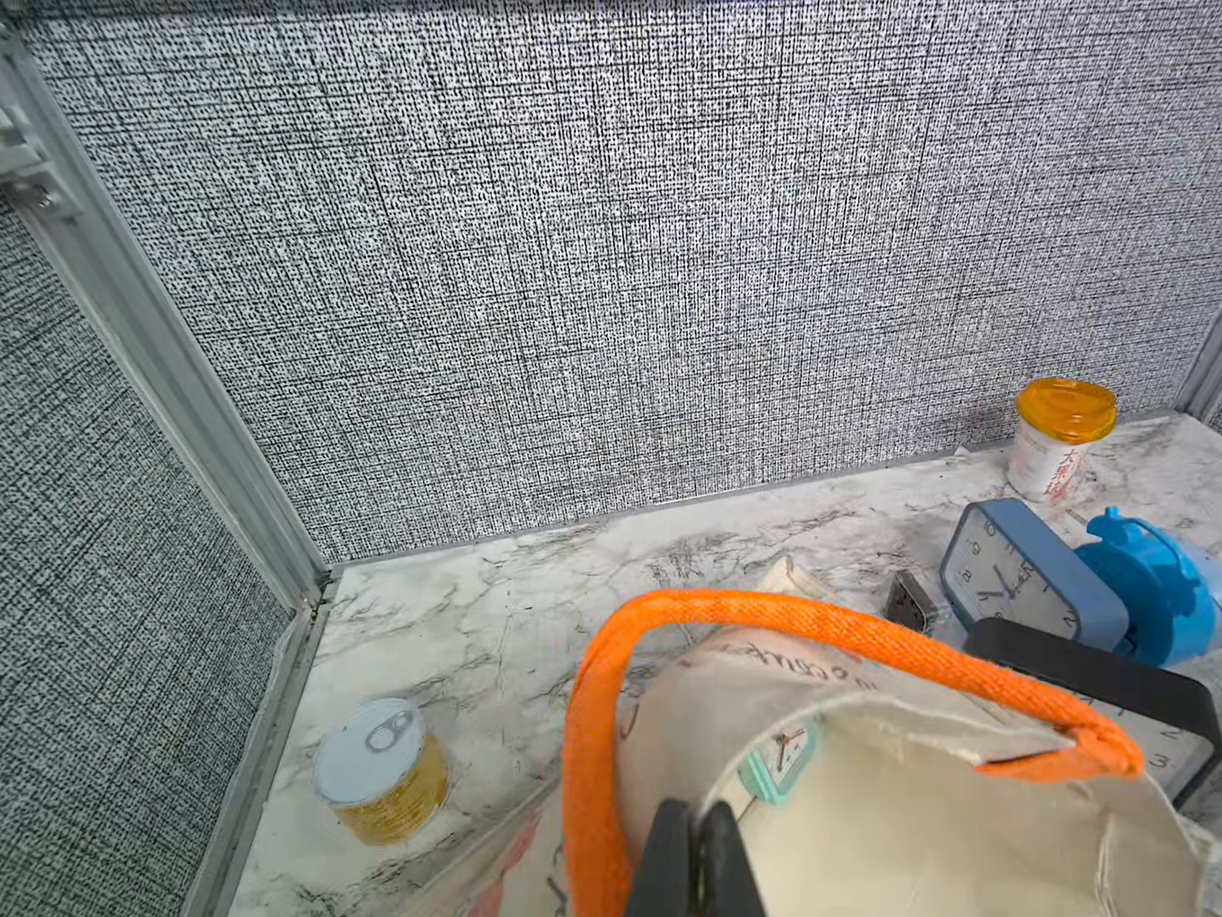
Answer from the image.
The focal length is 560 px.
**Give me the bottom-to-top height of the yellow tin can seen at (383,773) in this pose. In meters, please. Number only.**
0.06

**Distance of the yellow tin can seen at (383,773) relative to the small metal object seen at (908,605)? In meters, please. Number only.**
0.42

